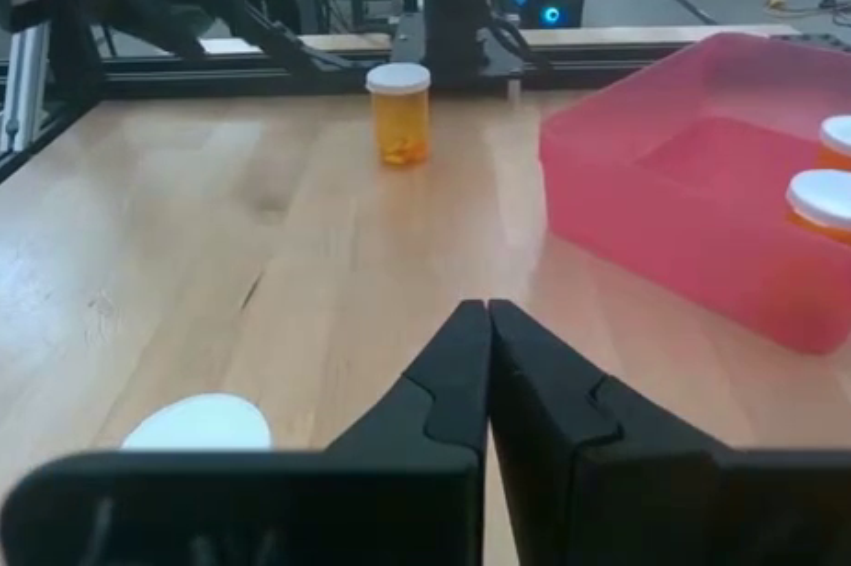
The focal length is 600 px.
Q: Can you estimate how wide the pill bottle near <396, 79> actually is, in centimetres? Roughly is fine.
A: I'd put it at 4 cm.
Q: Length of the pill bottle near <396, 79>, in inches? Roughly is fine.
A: Estimated 3 in.
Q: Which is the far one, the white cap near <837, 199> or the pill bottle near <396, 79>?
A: The farther one is the pill bottle.
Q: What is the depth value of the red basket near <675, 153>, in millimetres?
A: I'd say 453 mm.
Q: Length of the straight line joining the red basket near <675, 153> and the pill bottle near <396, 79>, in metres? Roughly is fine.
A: Around 0.22 m.
